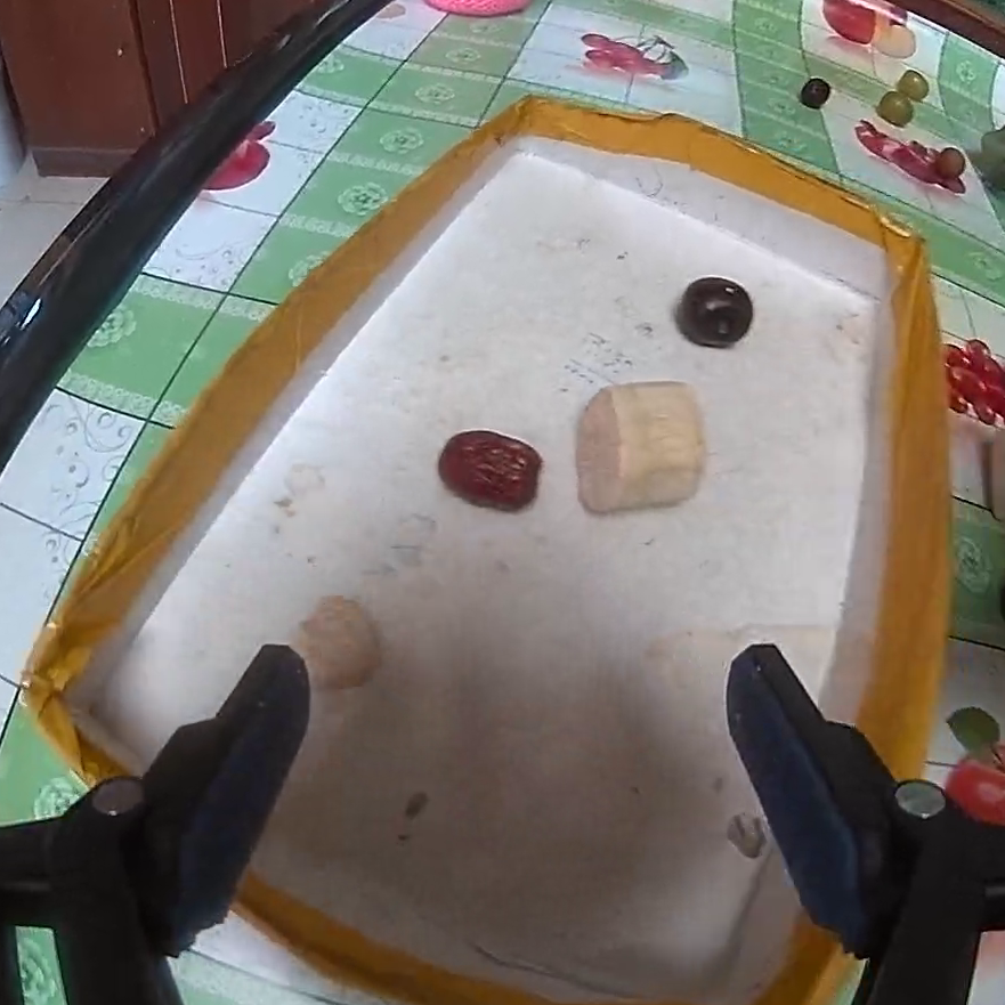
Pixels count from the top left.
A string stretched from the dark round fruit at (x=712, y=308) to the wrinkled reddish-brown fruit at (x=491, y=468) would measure 4.1 inches.
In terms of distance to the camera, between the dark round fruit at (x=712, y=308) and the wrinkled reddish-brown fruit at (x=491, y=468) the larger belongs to the dark round fruit.
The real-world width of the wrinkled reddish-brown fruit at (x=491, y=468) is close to 1.1 inches.
